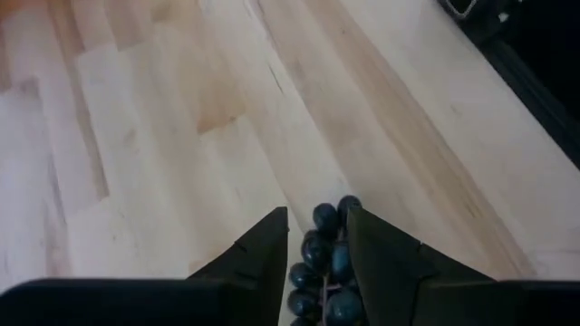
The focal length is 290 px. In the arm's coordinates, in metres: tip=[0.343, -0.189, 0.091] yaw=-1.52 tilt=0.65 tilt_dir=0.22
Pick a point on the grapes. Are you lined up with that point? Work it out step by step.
Grapes: pixel (325, 258)
Spot straight below the gripper: (325, 233)
Error right in the image ~ 0.000 m
Error up in the image ~ -0.016 m
Image right, in the arm's axes = (cos(yaw), sin(yaw)) = (cos(-1.52), sin(-1.52)) = (0.051, -0.999)
Image up, in the arm's axes = (-sin(yaw), cos(yaw)) = (0.999, 0.051)
Move = error right * image right + error up * image up = 0.000 * (0.051, -0.999) + (-0.016) * (0.999, 0.051) = (-0.016, -0.001) m
Goal = tip + move = (0.343, -0.189) + (-0.016, -0.001) = (0.327, -0.190) m
Length of the move = sqrt((-0.016)**2 + (-0.001)**2) = 0.016 m
Lined up (within 0.02 m)? 0.016 < 0.02, so yes
